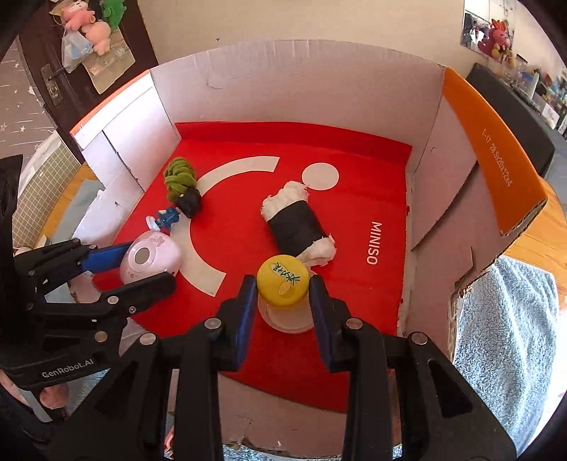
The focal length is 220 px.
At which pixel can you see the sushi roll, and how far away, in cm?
(293, 227), 14.2 cm

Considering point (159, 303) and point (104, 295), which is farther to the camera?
point (159, 303)

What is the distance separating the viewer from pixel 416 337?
63 mm

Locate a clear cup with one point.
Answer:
(287,319)

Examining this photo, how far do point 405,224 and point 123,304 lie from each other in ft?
0.655

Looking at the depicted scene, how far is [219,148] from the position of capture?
22.3cm

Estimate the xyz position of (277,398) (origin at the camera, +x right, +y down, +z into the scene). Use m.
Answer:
(-0.003, 0.097, 0.096)

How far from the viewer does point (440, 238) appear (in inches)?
4.21

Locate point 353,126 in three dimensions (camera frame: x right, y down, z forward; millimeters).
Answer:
(61, -86, 167)

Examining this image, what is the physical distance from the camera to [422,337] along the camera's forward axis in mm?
62

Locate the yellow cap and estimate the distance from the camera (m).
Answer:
(283, 279), 0.116 m

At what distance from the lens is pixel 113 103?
0.135m

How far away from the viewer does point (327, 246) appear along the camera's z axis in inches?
5.10

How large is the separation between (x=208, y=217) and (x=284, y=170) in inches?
3.13

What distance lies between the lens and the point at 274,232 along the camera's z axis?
0.150m

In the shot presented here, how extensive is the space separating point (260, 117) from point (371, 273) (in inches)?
6.55

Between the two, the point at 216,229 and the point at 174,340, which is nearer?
the point at 174,340

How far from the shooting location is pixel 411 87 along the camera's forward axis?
115mm

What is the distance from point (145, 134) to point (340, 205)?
8.48 inches

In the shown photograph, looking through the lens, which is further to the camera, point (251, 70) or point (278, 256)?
point (251, 70)
